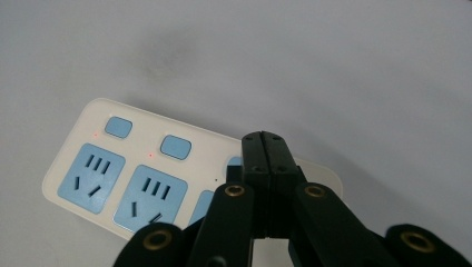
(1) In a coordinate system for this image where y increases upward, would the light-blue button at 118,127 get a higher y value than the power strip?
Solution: yes
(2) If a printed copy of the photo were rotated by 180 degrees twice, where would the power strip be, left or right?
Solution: left
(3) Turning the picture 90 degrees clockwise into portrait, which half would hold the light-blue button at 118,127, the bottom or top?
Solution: top
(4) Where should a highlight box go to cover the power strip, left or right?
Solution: left
